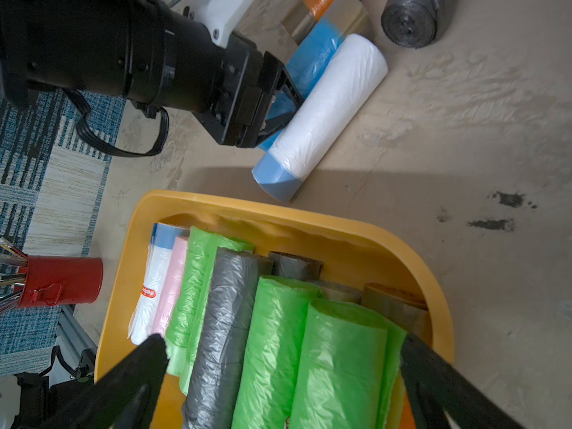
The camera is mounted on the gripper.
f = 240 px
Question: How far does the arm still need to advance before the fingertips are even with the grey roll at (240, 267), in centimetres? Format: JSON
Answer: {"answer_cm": 7.8}

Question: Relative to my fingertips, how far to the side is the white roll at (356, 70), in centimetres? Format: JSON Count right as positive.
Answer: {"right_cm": 6.1}

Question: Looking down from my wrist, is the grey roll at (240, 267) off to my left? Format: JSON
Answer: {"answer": true}

